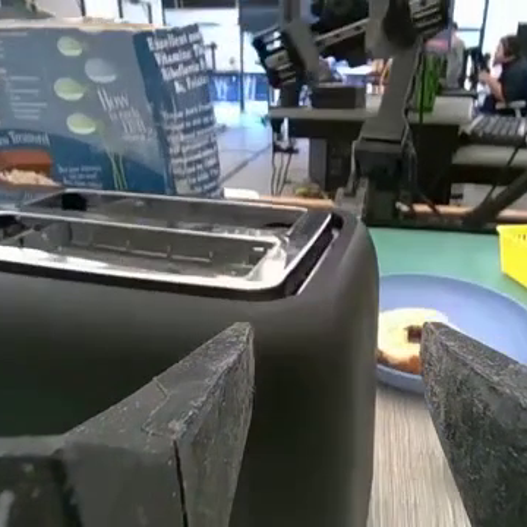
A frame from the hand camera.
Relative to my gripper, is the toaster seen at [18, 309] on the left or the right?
Left
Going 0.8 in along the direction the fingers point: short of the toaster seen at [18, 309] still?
Yep
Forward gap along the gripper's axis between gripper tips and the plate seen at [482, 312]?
33.4 cm
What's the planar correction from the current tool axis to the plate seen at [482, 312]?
17.1 cm right and 14.8 cm down
